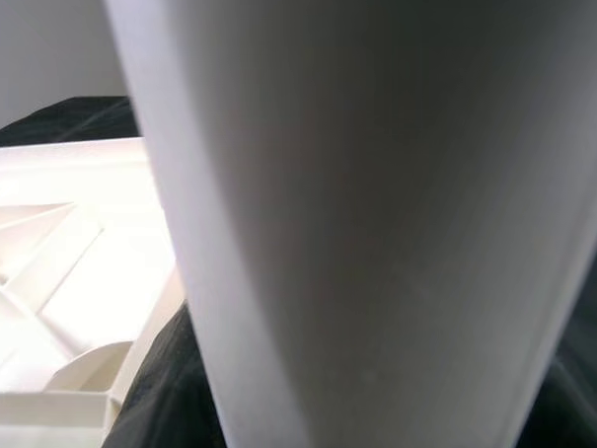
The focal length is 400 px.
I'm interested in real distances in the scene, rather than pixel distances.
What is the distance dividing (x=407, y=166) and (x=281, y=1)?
0.022 metres

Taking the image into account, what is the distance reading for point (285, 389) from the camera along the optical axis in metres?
0.061

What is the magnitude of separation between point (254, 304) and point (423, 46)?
3.9 centimetres

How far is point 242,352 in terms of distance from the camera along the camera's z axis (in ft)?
0.201

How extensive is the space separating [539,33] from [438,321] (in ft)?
0.117

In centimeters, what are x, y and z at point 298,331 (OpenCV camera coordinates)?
(0.0, 1.5, 5.7)

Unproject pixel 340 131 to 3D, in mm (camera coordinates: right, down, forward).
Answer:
(5, -10, 45)

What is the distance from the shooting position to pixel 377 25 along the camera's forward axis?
40mm

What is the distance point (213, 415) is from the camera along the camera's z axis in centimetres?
6.4

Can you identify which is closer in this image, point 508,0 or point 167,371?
point 508,0

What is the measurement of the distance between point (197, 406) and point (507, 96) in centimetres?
5.9

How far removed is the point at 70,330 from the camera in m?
0.252

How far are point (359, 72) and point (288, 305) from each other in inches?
1.24

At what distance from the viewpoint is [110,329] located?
0.822ft

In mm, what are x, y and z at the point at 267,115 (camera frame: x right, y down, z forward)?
(-4, -13, 47)

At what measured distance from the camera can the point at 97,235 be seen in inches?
12.63

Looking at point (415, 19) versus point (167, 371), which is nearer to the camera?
point (415, 19)

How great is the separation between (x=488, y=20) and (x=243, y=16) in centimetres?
2.6

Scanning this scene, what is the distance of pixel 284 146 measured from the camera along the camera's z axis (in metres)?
0.048

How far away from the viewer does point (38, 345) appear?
0.805 feet
